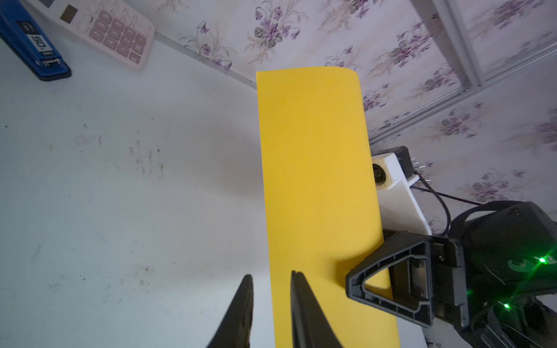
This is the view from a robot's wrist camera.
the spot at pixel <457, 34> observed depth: 48 centimetres
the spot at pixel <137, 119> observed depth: 32 centimetres
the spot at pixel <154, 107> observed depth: 35 centimetres
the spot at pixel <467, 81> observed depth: 64 centimetres
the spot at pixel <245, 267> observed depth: 35 centimetres
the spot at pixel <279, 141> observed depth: 17 centimetres
